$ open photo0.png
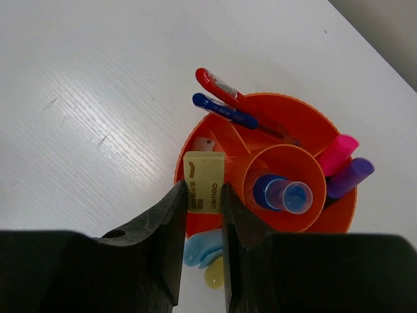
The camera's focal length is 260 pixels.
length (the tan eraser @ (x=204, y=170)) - 0.034 metres
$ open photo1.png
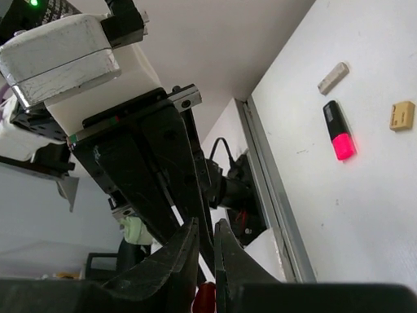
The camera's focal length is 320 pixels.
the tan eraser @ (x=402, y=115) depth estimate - 0.385 metres
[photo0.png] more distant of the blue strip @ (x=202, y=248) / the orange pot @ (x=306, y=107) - The orange pot
